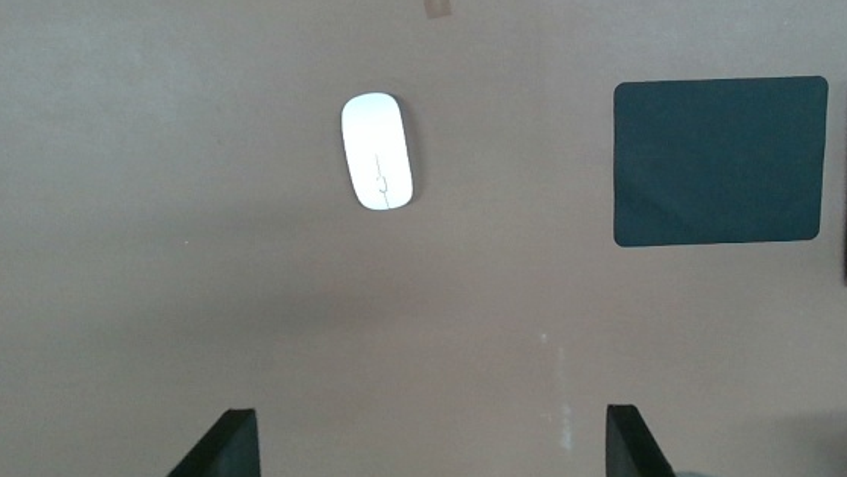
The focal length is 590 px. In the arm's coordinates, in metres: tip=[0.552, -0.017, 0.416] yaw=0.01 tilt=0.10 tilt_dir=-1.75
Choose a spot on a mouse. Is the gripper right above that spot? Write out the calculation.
Mouse: pixel (377, 149)
Where the gripper would land: (469, 179)
Gap right in the picture ≈ -0.089 m
Gap up in the picture ≈ 0.032 m
Picture right, in the arm's axes = (cos(yaw), sin(yaw)) = (cos(0.01), sin(0.01)) = (1.000, 0.010)
Picture up, in the arm's axes = (-sin(yaw), cos(yaw)) = (-0.010, 1.000)
Move = gap right × picture right + gap up × picture up = -0.089 × (1.000, 0.010) + 0.032 × (-0.010, 1.000) = (-0.089, 0.031) m
Goal = tip + move = (0.552, -0.017) + (-0.089, 0.031) = (0.463, 0.014) m
Distance to move = √((-0.089)² + 0.031²) = 0.094 m
Lined up (within 0.02 m)? 0.094 ≥ 0.02, so no
